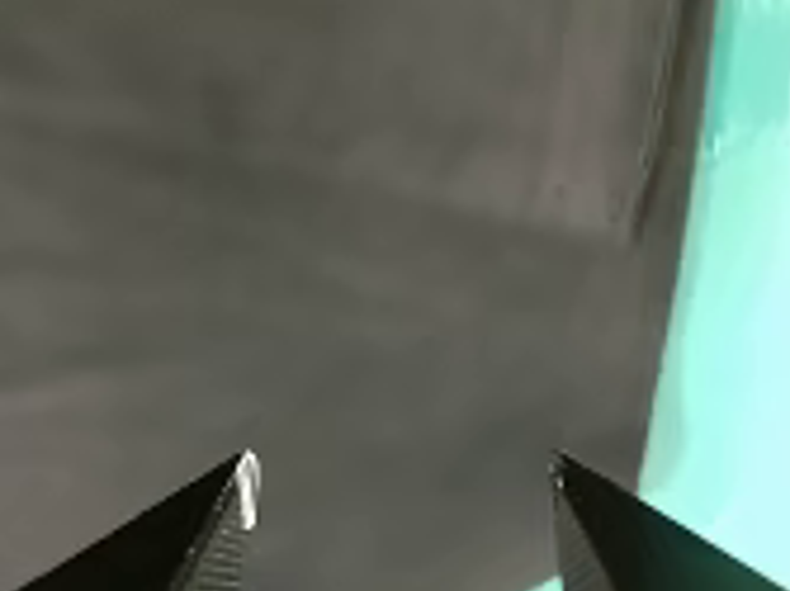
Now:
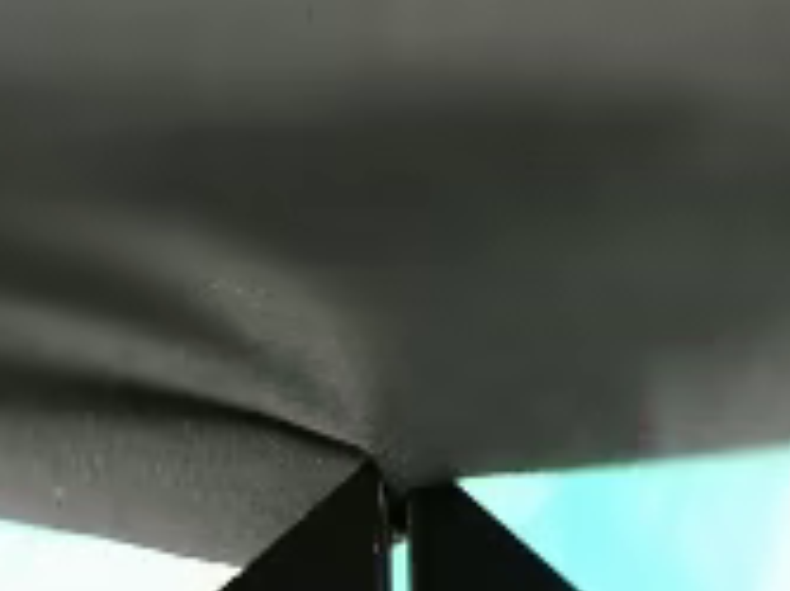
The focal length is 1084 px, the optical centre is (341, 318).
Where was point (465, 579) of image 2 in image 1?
on the gripper
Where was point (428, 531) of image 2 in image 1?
on the gripper
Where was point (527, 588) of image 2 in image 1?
on the gripper
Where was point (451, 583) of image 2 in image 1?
on the gripper
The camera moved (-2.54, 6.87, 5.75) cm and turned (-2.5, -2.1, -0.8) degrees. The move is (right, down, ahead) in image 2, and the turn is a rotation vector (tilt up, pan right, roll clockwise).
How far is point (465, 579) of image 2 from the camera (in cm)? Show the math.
Match in image 1: it moves with the camera, so can't triangulate
Estimated depth ≈ 12.1 cm
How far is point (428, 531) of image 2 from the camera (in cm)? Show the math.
Match in image 1: it moves with the camera, so can't triangulate
Estimated depth ≈ 13.5 cm
